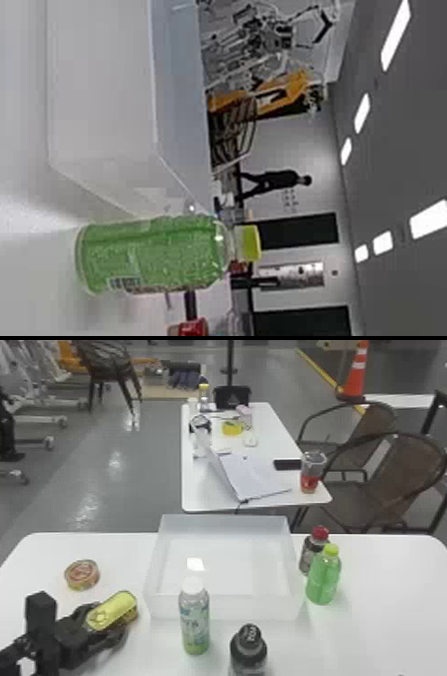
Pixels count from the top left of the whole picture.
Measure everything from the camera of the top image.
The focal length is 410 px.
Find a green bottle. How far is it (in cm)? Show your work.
Location: (149, 252)
Opposite edges: (165, 216), (170, 289)
Size in pixels = √((170 − 165)² + (289 − 216)²) = 73 px
Real size ≈ 6.7 cm
Depth = focal length × real size ÷ size in pixels = 410 × 6.7 ÷ 73 = 37.6 cm
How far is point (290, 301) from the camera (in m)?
7.033
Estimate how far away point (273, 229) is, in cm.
690.0
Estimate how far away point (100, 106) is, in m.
0.362
